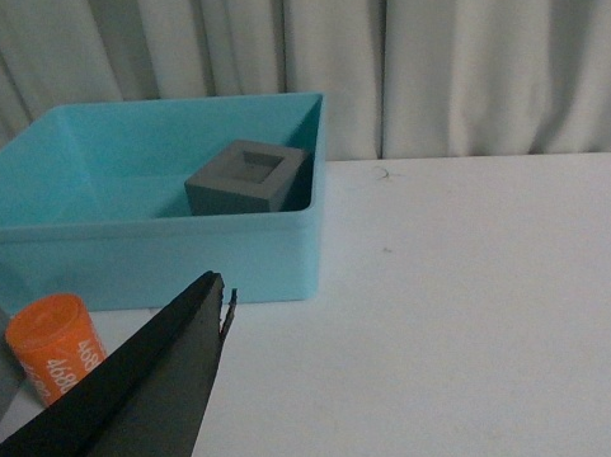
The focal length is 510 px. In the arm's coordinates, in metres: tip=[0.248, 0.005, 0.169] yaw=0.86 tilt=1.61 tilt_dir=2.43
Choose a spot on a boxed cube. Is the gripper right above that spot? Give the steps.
Boxed cube: pixel (249, 177)
Spot straight below the gripper: below the image
Offset right in the image ≈ -0.127 m
Offset up in the image ≈ 0.342 m
Image right, in the arm's axes = (cos(yaw), sin(yaw)) = (cos(0.86), sin(0.86)) = (0.652, 0.758)
Image up, in the arm's axes = (-sin(yaw), cos(yaw)) = (-0.758, 0.652)
Move = offset right × image right + offset up × image up = -0.127 × (0.652, 0.758) + 0.342 × (-0.758, 0.652) = (-0.342, 0.127) m
Target = tip + move = (0.248, 0.005) + (-0.342, 0.127) = (-0.094, 0.132) m
Distance to move = √((-0.342)² + 0.127²) = 0.365 m
Lined up (within 0.02 m)? 0.365 ≥ 0.02, so no
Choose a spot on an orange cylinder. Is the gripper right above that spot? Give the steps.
Orange cylinder: pixel (55, 339)
Spot straight below the gripper: below the image
Offset right in the image ≈ -0.207 m
Offset up in the image ≈ 0.146 m
Image right, in the arm's axes = (cos(yaw), sin(yaw)) = (cos(0.86), sin(0.86)) = (0.652, 0.758)
Image up, in the arm's axes = (-sin(yaw), cos(yaw)) = (-0.758, 0.652)
Move = offset right × image right + offset up × image up = -0.207 × (0.652, 0.758) + 0.146 × (-0.758, 0.652) = (-0.246, -0.062) m
Target = tip + move = (0.248, 0.005) + (-0.246, -0.062) = (0.002, -0.057) m
Distance to move = √((-0.246)² + (-0.062)²) = 0.254 m
Lined up (within 0.02 m)? 0.254 ≥ 0.02, so no
